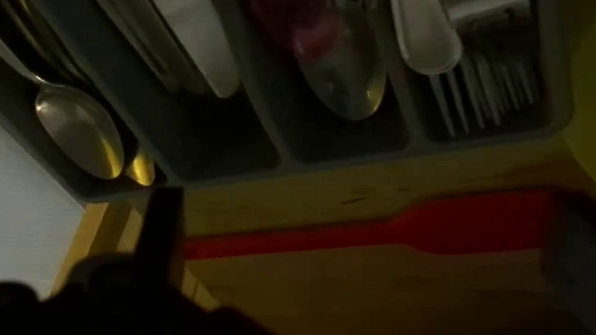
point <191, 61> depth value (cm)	31
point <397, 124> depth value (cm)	31
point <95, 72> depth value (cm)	29
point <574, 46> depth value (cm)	30
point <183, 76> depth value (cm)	32
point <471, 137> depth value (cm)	29
